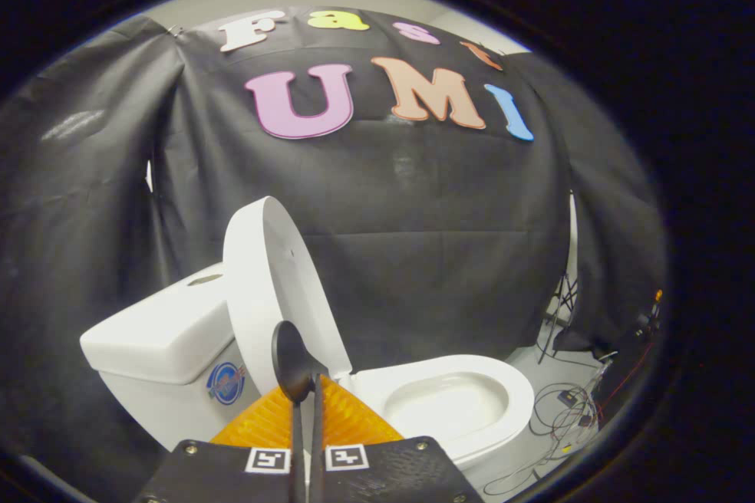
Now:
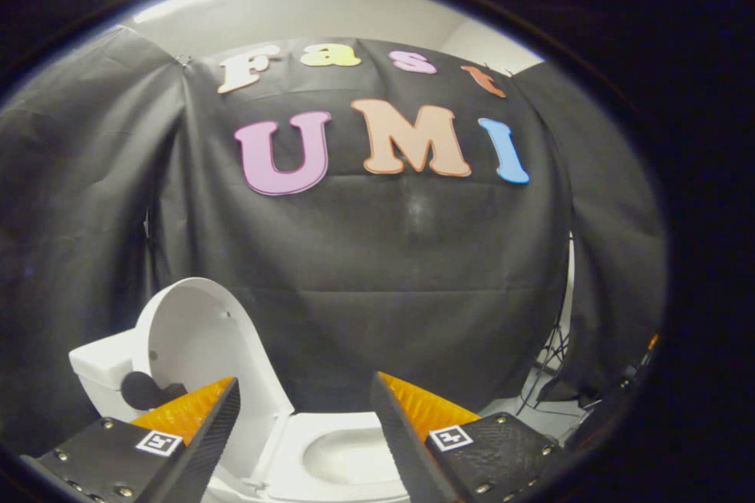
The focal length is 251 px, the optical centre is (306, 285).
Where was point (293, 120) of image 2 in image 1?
[312, 71]
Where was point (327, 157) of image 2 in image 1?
[352, 103]
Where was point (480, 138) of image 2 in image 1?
[488, 100]
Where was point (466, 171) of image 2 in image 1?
[482, 125]
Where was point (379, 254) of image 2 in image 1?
[412, 196]
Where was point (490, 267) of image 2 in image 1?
[510, 211]
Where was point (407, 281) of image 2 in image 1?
[440, 223]
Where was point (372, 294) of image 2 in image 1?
[408, 235]
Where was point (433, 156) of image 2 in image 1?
[452, 110]
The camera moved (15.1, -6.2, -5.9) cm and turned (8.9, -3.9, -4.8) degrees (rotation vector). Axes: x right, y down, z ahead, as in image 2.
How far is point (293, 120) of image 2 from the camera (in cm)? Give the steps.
Same point in image 1: (312, 71)
Lens distortion: too large to triangulate
Depth by eye: about 65.4 cm
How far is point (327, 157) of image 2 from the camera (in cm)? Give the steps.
Same point in image 1: (352, 103)
Lens distortion: too large to triangulate
Depth by eye: about 66.9 cm
